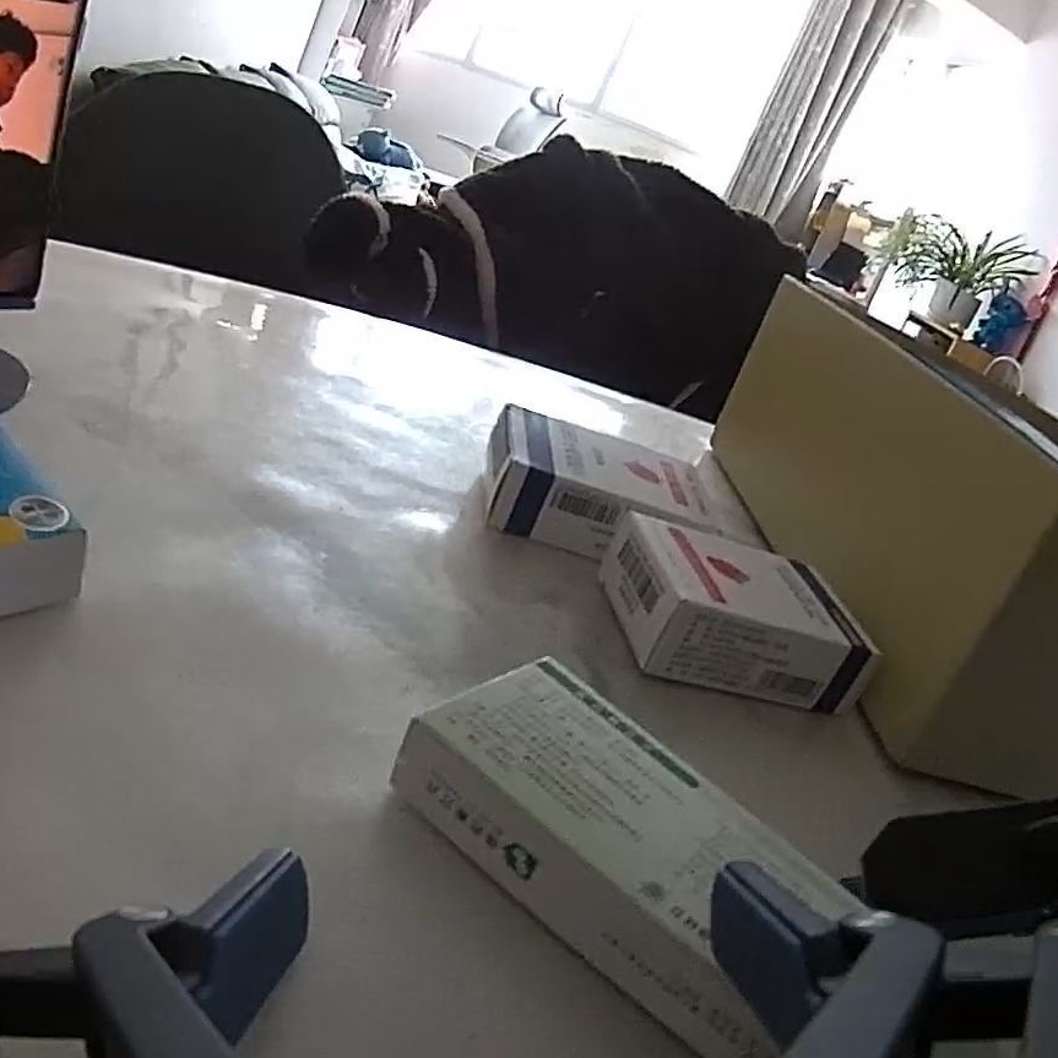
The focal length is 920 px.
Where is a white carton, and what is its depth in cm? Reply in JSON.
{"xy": [712, 612], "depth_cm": 27.2}
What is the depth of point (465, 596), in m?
0.28
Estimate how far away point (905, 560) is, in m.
0.31
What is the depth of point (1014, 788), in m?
0.30
